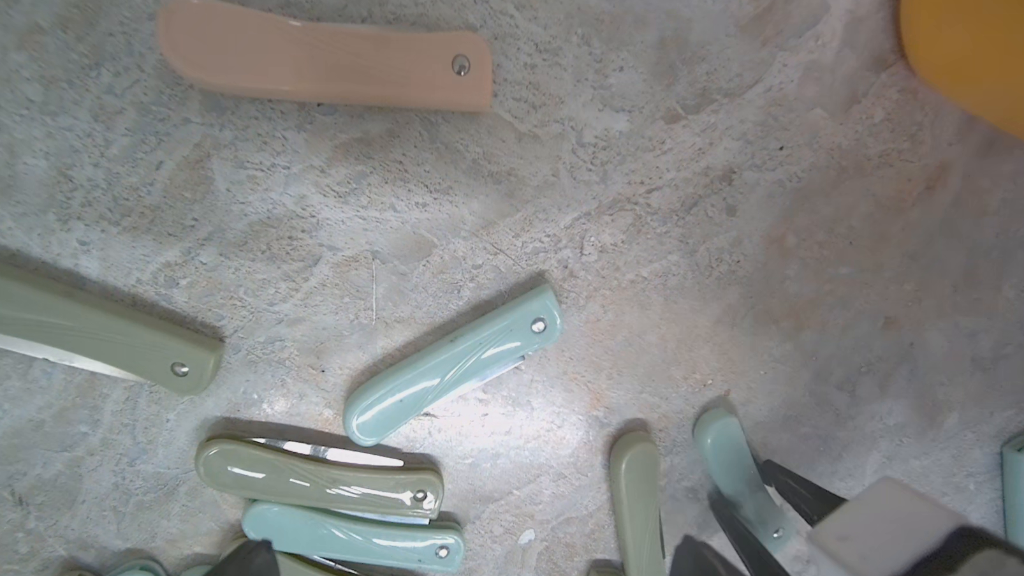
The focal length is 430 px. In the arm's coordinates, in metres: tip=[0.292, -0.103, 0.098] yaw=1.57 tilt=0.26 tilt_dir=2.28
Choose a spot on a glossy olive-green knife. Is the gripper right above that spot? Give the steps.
Glossy olive-green knife: at (2, 306)
Spot straight below the gripper: (438, 387)
Gap right in the picture ≈ -0.136 m
Gap up in the picture ≈ 0.038 m
Picture right, in the arm's axes = (cos(yaw), sin(yaw)) = (cos(1.57), sin(1.57)) = (0.001, 1.000)
Picture up, in the arm's axes = (-sin(yaw), cos(yaw)) = (-1.000, 0.001)
Move = gap right · picture right + gap up · picture up = -0.136 · (0.001, 1.000) + 0.038 · (-1.000, 0.001) = (-0.038, -0.136) m
Goal = tip + move = (0.292, -0.103) + (-0.038, -0.136) = (0.254, -0.239) m
Distance to move = √((-0.038)² + (-0.136)²) = 0.141 m
Lined up (within 0.02 m)? 0.141 ≥ 0.02, so no
